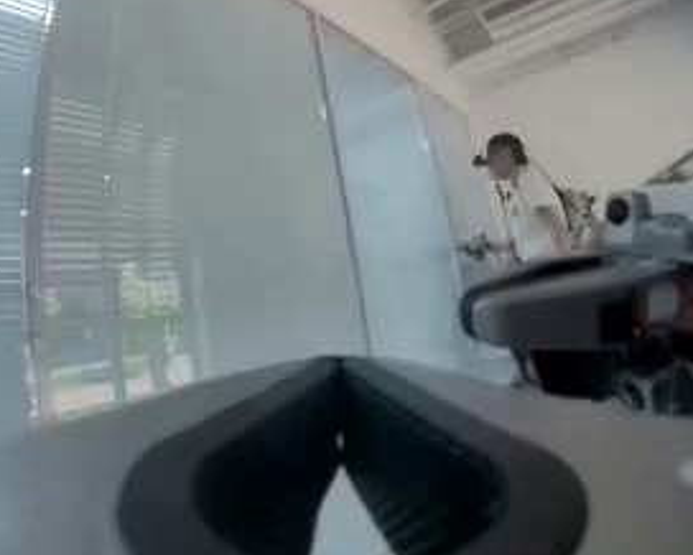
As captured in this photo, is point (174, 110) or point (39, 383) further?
point (174, 110)

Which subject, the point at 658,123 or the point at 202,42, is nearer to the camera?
the point at 202,42

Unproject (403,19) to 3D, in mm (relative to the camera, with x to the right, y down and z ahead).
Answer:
(447, -1807, 2313)

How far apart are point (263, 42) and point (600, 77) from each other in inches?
114.75

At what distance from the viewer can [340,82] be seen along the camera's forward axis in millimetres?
1523

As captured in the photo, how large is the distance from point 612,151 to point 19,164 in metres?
3.54

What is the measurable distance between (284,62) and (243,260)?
2.532 feet

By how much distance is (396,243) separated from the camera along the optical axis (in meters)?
1.69

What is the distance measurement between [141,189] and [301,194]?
0.56 meters

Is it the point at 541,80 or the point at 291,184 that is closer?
the point at 291,184

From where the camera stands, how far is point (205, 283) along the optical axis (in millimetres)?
942

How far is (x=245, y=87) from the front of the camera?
1092mm

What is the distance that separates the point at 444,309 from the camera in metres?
1.99

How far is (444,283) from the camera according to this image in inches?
80.11

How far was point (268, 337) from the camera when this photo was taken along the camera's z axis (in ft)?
3.56

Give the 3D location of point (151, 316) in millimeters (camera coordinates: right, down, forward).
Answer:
(-431, 104, 820)

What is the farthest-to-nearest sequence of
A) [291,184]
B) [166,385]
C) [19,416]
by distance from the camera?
1. [291,184]
2. [166,385]
3. [19,416]

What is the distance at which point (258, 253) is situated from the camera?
1.09 metres

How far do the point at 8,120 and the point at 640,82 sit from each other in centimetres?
380.2

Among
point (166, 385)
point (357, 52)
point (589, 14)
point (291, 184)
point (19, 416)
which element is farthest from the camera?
point (589, 14)

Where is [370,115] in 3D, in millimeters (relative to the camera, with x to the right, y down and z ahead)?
(124, -754, 1700)

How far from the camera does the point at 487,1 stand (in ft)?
9.04

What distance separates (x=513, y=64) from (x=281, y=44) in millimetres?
2515
